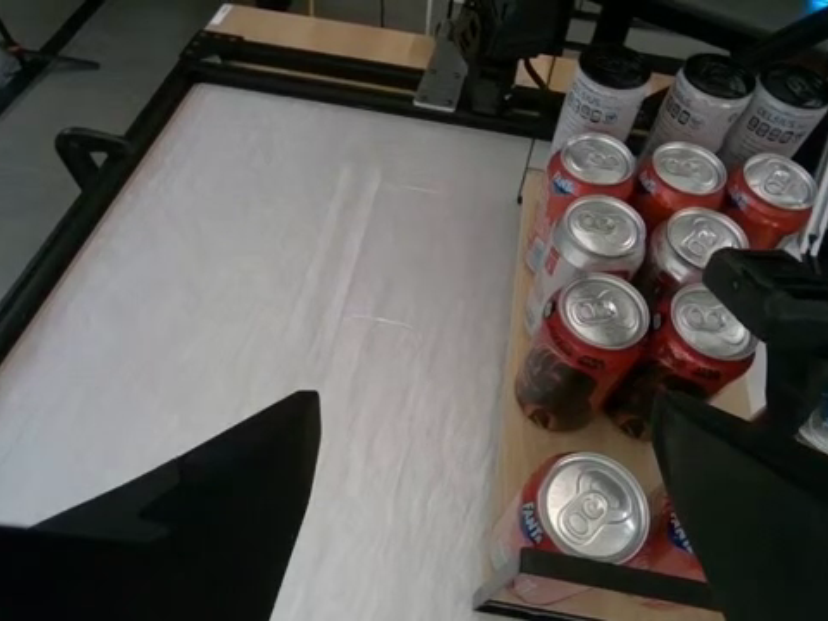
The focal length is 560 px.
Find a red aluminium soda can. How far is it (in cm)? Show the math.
Location: (680, 178)
Edge pixels: (637, 193), (722, 166)
Span in pixels = sqrt((722 - 637)^2 + (193 - 166)^2) = 89 px
Real span: about 6.7 cm
Depth = focal length * real span / span in pixels = 560 * 6.7 / 89 = 42.2 cm
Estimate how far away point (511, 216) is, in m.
0.602
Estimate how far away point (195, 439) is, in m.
0.451
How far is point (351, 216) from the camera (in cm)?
58.8
